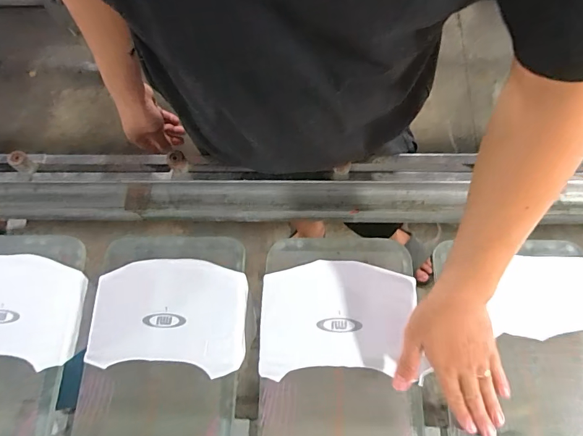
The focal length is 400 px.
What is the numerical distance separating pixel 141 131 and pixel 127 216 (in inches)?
5.32

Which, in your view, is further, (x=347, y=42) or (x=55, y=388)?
(x=55, y=388)

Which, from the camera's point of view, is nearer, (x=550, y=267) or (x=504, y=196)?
(x=504, y=196)

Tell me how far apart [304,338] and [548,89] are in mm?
380

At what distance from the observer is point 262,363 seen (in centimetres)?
51.6

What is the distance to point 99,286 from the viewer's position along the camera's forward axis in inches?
22.34

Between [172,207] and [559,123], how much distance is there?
0.483 m

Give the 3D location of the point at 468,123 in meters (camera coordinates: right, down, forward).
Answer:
(0.658, -0.352, 1.482)

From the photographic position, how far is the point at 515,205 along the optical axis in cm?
35.5

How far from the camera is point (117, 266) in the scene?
571mm

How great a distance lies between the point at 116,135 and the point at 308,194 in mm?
1401

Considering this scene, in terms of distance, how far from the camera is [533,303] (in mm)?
504

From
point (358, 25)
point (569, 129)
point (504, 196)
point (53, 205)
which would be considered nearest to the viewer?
point (358, 25)

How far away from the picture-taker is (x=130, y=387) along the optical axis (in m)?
0.514

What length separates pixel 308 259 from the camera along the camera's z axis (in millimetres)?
556

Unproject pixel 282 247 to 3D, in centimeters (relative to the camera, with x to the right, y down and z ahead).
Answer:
(-1.3, 4.1, 56.8)

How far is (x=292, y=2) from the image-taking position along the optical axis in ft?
0.805

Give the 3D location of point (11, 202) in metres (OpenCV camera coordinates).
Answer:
(-0.432, -0.024, 0.627)

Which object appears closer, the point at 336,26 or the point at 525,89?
the point at 336,26

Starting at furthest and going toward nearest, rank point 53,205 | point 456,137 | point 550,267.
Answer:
point 456,137
point 53,205
point 550,267

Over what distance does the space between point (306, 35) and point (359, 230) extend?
2.295 feet

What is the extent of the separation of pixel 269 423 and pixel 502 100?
1.418 ft

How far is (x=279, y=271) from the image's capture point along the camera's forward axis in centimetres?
55.1
